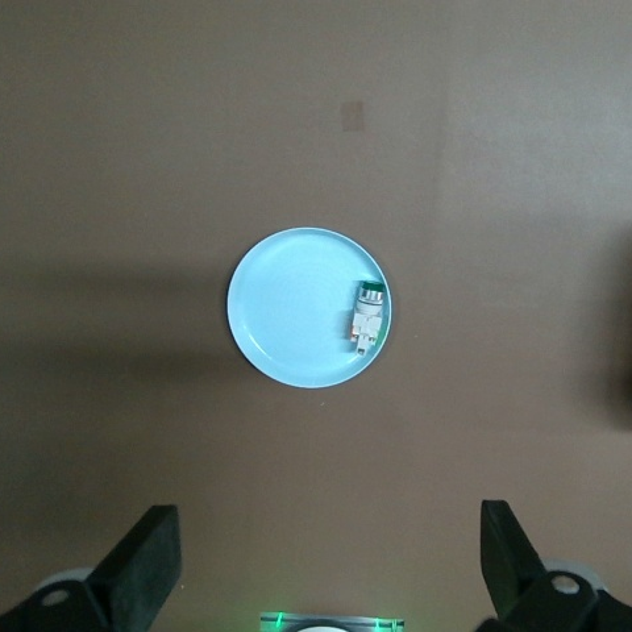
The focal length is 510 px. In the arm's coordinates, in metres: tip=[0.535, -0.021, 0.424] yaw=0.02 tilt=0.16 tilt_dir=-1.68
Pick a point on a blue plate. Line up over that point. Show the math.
Blue plate: at (295, 283)
Where the gripper would land: (363, 284)
Gap right in the image ~ -0.078 m
Gap up in the image ~ 0.001 m
Image right, in the arm's axes = (cos(yaw), sin(yaw)) = (cos(0.02), sin(0.02)) = (1.000, 0.020)
Image up, in the arm's axes = (-sin(yaw), cos(yaw)) = (-0.020, 1.000)
Move = gap right * image right + gap up * image up = -0.078 * (1.000, 0.020) + 0.001 * (-0.020, 1.000) = (-0.078, -0.001) m
Goal = tip + move = (0.535, -0.021) + (-0.078, -0.001) = (0.457, -0.022) m
Distance to move = sqrt((-0.078)**2 + (-0.001)**2) = 0.078 m
Lined up before the move (within 0.02 m)? 0.078 >= 0.02, so no
